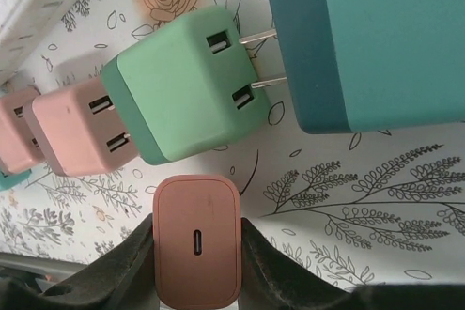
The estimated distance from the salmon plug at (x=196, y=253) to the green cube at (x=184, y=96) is 1.9 inches.
